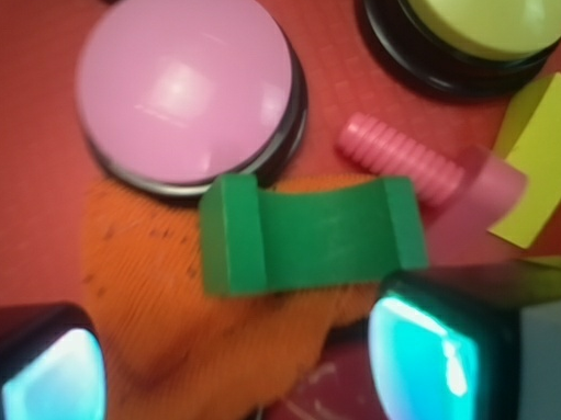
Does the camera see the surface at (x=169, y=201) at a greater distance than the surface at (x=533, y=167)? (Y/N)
N.

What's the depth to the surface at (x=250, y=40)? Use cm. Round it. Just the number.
11

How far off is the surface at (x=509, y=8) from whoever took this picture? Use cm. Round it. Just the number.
12

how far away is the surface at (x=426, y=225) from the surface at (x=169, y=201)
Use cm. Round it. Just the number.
9

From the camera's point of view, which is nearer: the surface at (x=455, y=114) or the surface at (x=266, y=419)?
surface at (x=266, y=419)

